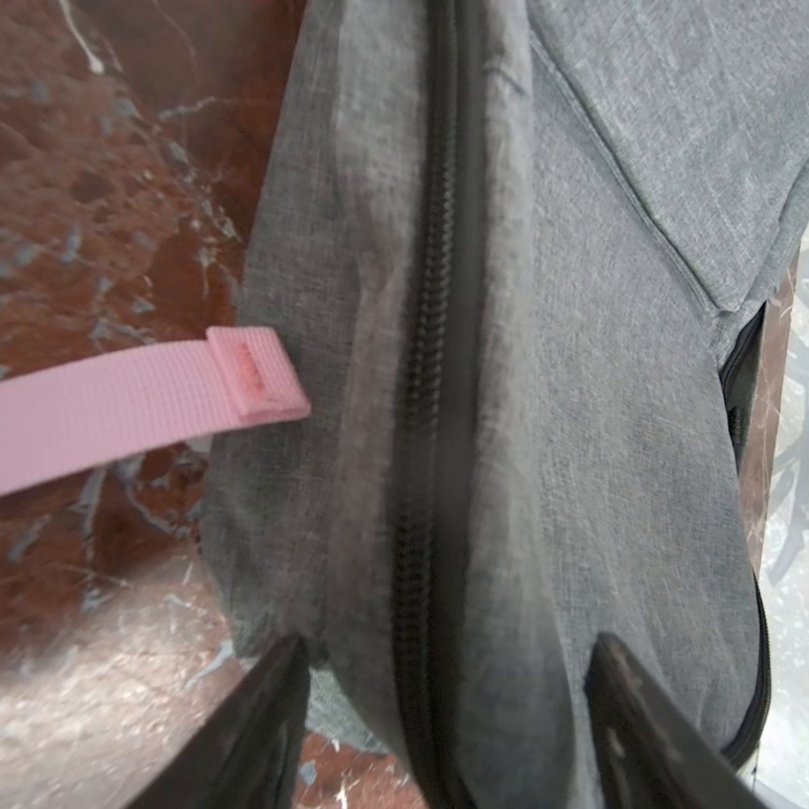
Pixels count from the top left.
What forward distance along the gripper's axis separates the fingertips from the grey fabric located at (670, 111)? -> The grey fabric located at (670, 111) is 13.4cm ahead.
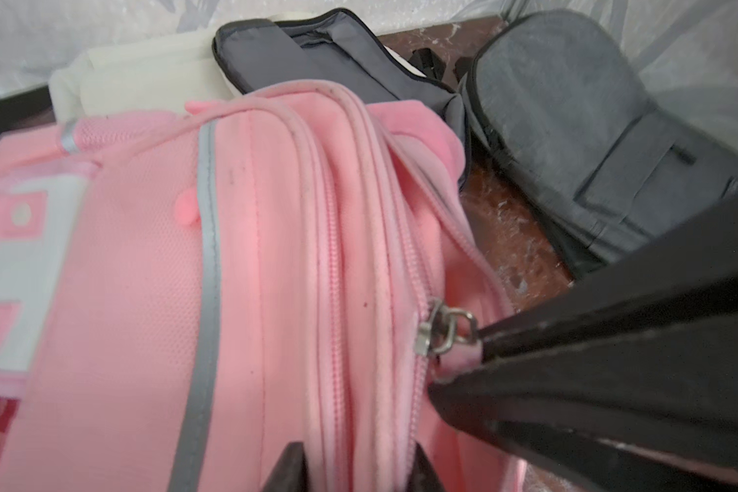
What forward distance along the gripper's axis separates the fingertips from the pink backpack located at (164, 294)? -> The pink backpack located at (164, 294) is 5.1cm ahead.
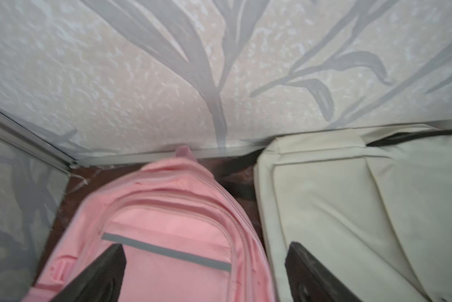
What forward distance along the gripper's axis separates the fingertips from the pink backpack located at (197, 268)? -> The pink backpack located at (197, 268) is 10.2cm ahead.
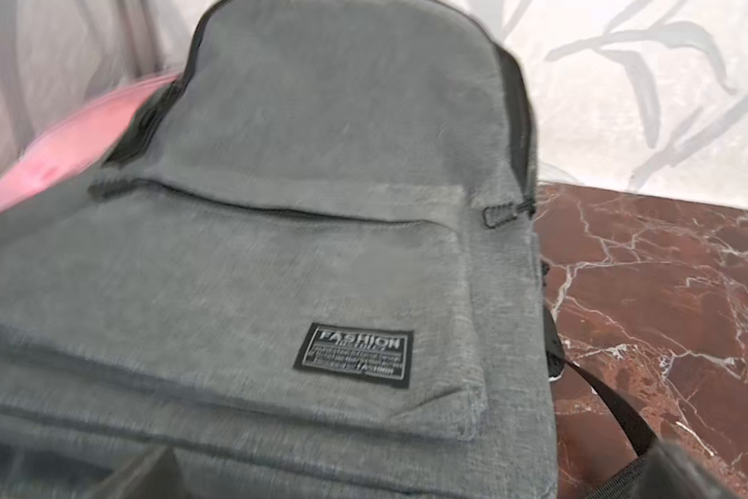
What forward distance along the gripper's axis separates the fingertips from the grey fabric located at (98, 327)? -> The grey fabric located at (98, 327) is 8.4cm ahead.
